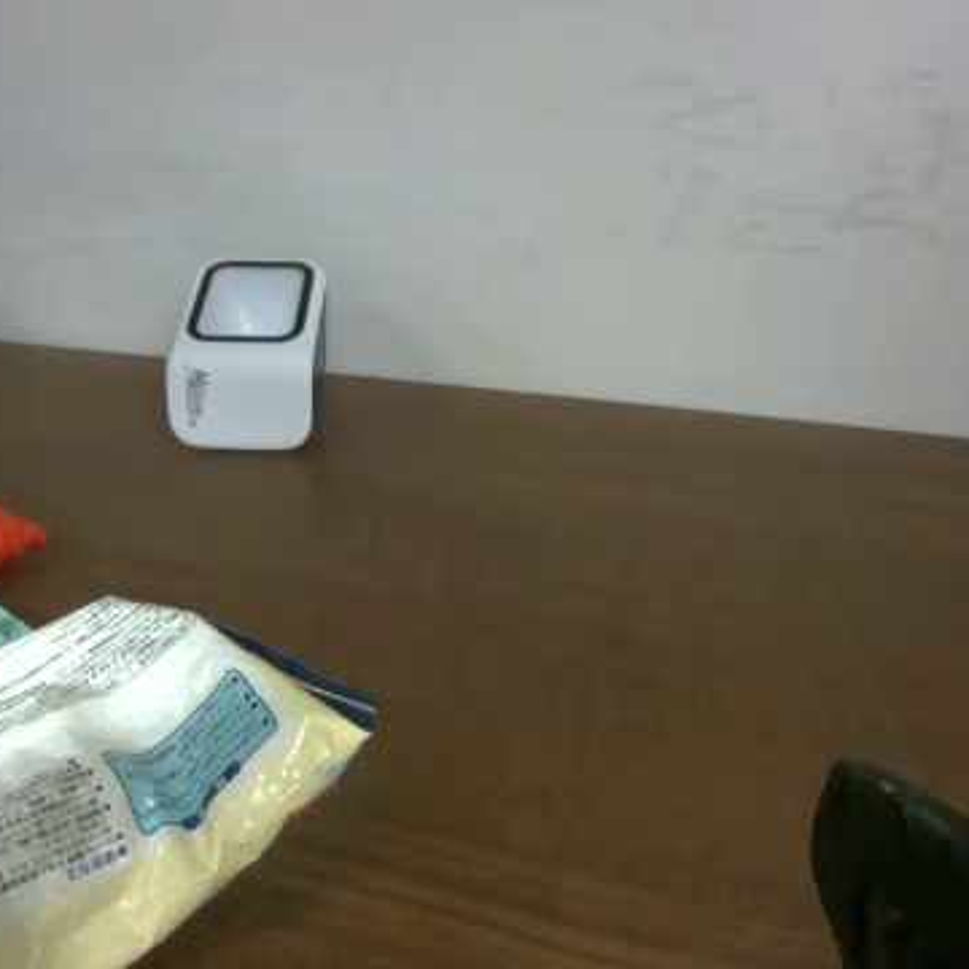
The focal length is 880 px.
Operator: Moving left or right — which one takes the gripper away from the white-yellow bag seen at x=141, y=738?
Robot: right
Operator: would the gripper's fingertips end up beyond the white-yellow bag seen at x=141, y=738 after going 7 centimetres forward? Return a boolean.
Robot: false
